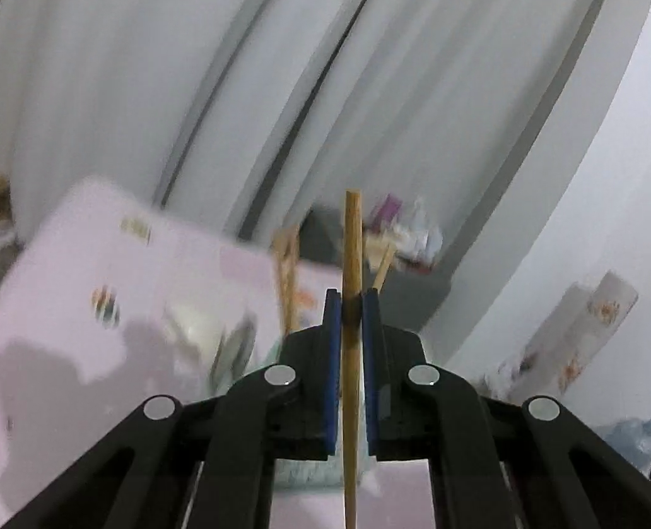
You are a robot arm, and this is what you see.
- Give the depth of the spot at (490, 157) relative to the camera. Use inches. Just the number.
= 60.2
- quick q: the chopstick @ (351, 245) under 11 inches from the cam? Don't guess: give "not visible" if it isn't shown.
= Yes.
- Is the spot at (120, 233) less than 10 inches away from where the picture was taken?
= No.
